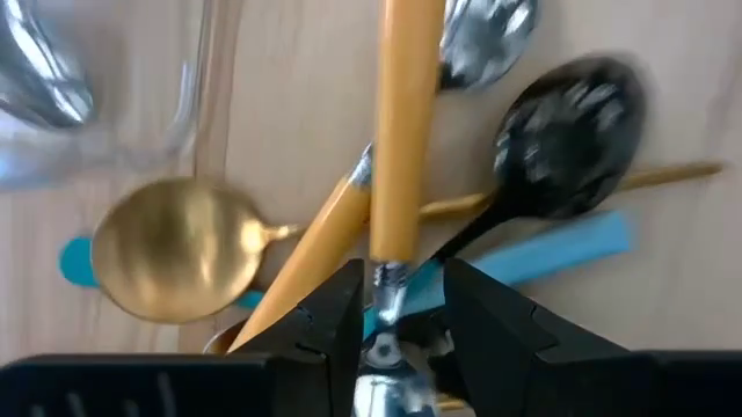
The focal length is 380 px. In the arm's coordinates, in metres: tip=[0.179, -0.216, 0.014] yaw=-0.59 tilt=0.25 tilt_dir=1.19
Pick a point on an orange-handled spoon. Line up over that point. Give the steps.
Orange-handled spoon: at (404, 138)
Where the gripper would land: (406, 267)
Error right in the image ≈ -0.001 m
Error up in the image ≈ 0.041 m
Image right, in the arm's axes = (cos(yaw), sin(yaw)) = (cos(-0.59), sin(-0.59)) = (0.831, -0.556)
Image up, in the arm's axes = (-sin(yaw), cos(yaw)) = (0.556, 0.831)
Move = error right × image right + error up × image up = -0.001 × (0.831, -0.556) + 0.041 × (0.556, 0.831) = (0.022, 0.035) m
New position = tip + move = (0.179, -0.216) + (0.022, 0.035) = (0.201, -0.181) m
Distance to move = √(0.022² + 0.035²) = 0.041 m
Lined up to begin with (within 0.02 m)? 0.041 ≥ 0.02, so no
